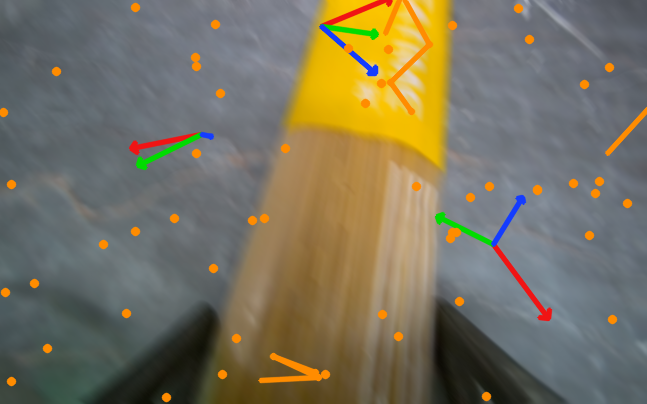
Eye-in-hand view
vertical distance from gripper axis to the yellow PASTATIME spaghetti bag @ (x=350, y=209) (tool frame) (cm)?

up by 4.4

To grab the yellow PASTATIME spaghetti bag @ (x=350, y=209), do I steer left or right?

right

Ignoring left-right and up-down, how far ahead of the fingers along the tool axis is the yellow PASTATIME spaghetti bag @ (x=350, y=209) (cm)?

1.1

